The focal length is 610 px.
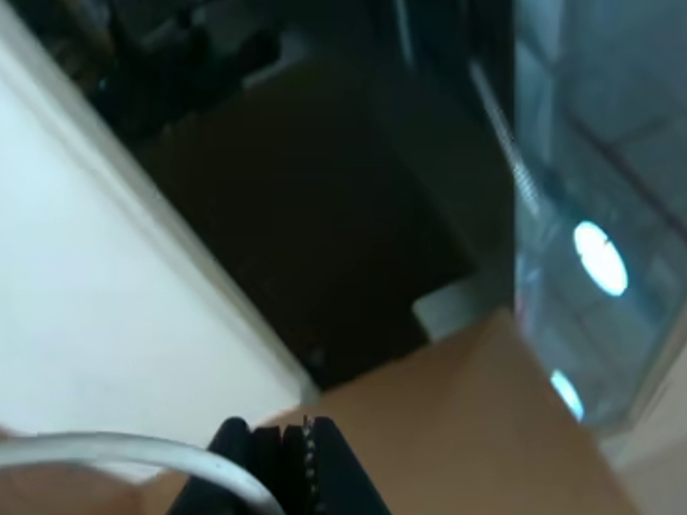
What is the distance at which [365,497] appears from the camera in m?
0.069

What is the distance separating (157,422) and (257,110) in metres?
0.538

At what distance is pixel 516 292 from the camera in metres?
1.254

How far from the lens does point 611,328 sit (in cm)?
196.5

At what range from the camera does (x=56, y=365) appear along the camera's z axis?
0.756 m

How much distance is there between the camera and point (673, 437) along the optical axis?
8.827 feet

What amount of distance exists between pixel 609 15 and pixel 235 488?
1272mm

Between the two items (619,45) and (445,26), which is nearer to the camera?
(445,26)

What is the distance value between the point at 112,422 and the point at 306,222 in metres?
0.450

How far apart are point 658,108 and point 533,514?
0.778m

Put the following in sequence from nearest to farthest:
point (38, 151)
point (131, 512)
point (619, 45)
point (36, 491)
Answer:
point (38, 151)
point (36, 491)
point (131, 512)
point (619, 45)

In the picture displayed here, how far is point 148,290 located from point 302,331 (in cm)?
43.5

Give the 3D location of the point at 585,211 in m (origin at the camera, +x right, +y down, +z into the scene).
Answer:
(0.622, -0.123, 1.639)

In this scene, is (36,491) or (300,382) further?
(300,382)

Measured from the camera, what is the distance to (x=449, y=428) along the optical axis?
108.2cm

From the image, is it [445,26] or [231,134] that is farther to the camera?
[445,26]

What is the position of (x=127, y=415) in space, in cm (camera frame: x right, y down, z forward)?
(-34.2, 25.0, 93.0)

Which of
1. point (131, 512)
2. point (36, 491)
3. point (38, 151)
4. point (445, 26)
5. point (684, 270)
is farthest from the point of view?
point (684, 270)

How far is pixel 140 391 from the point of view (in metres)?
0.889

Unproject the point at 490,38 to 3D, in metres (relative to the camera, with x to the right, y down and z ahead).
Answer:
(0.250, -0.380, 1.060)

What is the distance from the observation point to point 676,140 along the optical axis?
121.7 centimetres

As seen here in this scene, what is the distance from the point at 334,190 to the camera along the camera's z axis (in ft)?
3.337

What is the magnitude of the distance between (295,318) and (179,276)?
39.9 cm
